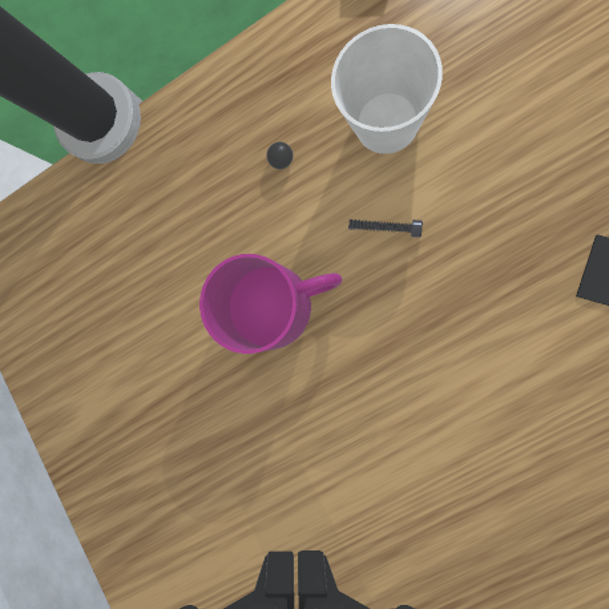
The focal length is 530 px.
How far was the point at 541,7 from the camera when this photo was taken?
0.480 m

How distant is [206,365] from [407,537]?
24.2 centimetres

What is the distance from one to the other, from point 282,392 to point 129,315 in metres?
0.175

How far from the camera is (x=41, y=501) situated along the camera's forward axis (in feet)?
2.584

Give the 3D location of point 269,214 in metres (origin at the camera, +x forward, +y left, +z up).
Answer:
(0.513, 0.034, 0.087)

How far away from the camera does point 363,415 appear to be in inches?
19.33

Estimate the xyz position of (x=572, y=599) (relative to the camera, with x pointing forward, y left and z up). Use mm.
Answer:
(457, -222, -245)

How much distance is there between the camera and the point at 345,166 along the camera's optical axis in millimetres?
503

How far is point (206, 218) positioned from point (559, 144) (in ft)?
1.073

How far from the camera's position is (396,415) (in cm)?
48.6

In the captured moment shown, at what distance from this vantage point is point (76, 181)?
549 millimetres

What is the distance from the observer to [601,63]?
47.0 centimetres

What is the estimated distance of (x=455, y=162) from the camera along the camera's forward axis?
0.487m
